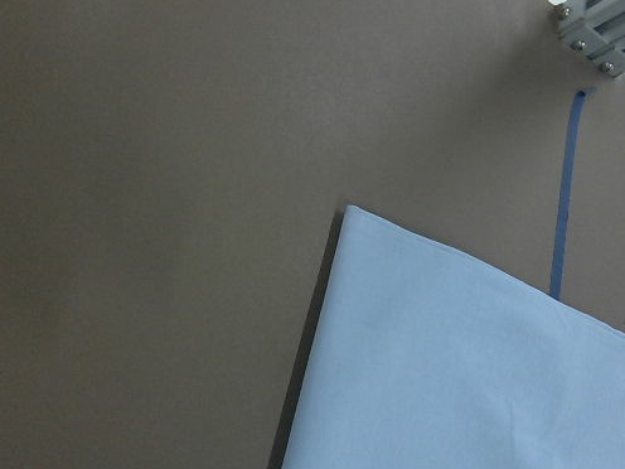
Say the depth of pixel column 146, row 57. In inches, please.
Looks like 11.0 inches.
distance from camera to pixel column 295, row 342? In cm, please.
28.6 centimeters from the camera.
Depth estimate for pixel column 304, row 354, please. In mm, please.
Estimated at 287 millimeters.
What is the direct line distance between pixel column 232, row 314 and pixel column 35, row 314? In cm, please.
About 8.2 centimeters apart.
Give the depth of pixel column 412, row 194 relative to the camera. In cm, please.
Pixel column 412, row 194 sits about 34.0 centimeters away.
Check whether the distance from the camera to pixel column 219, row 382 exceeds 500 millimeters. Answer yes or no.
No
